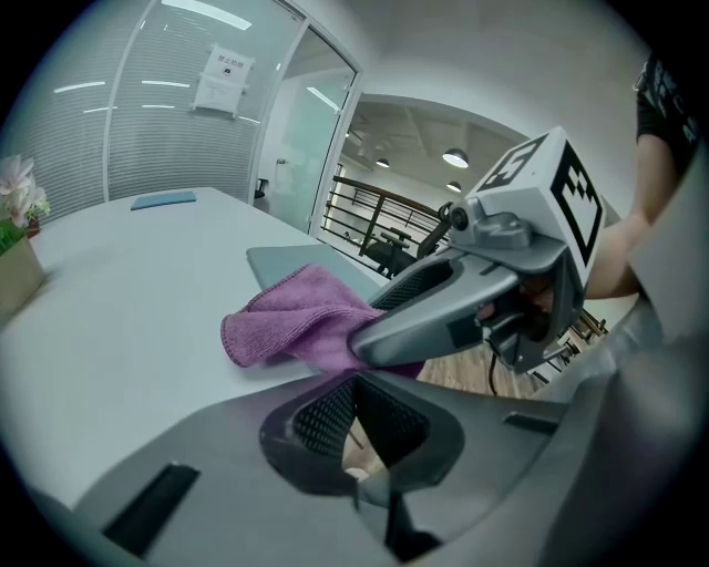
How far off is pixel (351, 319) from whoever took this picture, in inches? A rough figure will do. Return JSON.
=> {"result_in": 4}
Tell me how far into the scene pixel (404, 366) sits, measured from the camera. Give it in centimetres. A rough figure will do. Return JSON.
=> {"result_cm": 11}
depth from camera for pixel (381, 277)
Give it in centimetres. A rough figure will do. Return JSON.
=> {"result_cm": 31}
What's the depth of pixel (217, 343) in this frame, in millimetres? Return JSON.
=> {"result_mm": 112}
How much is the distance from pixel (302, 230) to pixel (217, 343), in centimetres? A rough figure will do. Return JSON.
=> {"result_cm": 252}
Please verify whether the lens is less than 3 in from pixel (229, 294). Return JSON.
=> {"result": false}
